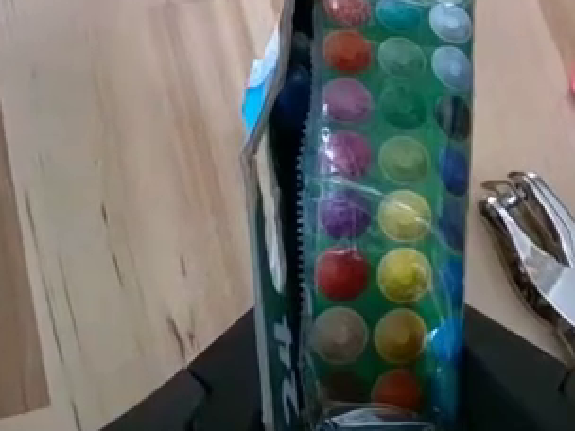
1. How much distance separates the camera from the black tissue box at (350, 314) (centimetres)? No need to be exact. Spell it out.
no black tissue box in view
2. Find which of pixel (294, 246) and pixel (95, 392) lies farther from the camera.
pixel (95, 392)
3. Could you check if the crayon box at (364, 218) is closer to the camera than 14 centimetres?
yes
